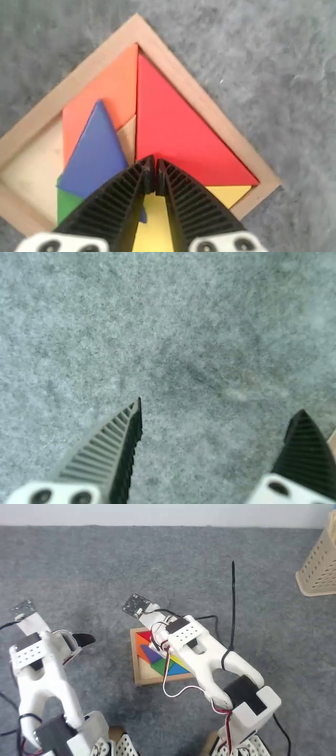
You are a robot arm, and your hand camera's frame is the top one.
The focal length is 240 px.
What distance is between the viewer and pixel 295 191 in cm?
14.8

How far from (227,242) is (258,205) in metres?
0.08

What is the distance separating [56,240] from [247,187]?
0.325ft

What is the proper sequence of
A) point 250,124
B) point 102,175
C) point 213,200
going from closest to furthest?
point 213,200
point 102,175
point 250,124

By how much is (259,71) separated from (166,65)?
0.181ft

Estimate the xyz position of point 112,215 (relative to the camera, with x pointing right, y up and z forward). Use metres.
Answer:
(-0.022, -0.032, 0.086)

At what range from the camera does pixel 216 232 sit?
79 millimetres

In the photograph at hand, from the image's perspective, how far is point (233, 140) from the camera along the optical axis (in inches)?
5.09

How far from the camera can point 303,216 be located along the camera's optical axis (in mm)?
151

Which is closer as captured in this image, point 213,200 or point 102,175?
point 213,200

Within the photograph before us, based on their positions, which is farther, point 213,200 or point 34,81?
point 34,81

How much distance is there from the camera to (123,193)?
0.10 m

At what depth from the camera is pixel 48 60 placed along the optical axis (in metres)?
0.12

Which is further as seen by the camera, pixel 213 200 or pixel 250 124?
pixel 250 124

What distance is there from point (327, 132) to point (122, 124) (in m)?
0.12

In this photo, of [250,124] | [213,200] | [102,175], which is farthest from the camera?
[250,124]

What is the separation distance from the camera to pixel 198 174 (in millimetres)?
129

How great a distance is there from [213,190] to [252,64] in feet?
0.24

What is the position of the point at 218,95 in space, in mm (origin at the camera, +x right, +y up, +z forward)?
(26, 17, 134)

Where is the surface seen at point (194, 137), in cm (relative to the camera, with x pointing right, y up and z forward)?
(1.1, -0.6, 12.6)

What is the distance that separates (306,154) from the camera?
0.14 metres

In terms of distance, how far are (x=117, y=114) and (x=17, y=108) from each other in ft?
0.17

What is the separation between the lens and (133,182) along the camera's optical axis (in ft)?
0.34
